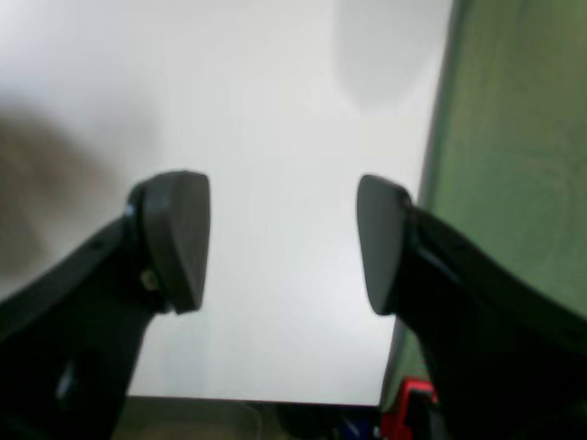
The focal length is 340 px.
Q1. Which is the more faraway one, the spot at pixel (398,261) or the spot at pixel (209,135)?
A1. spot at pixel (209,135)

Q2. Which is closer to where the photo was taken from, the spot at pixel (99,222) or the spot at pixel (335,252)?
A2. spot at pixel (99,222)

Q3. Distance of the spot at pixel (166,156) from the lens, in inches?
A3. 8.4

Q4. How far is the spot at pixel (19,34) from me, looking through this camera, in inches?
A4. 7.4

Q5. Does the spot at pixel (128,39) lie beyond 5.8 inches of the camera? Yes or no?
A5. Yes

